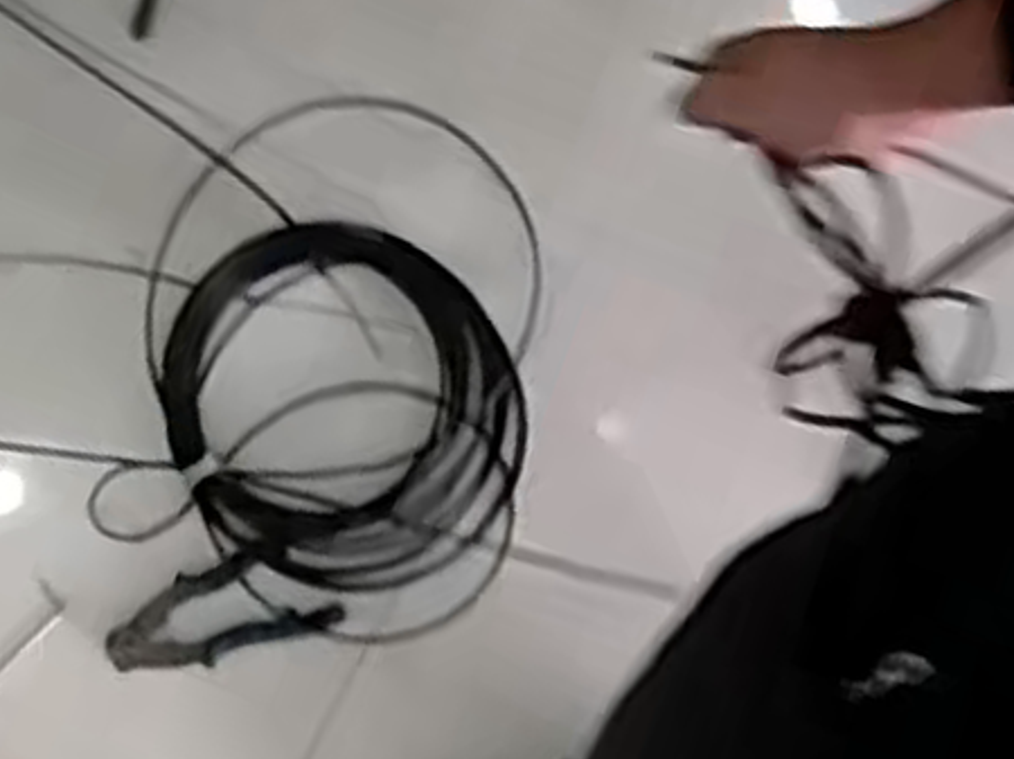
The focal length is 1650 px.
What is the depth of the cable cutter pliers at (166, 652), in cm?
129.0
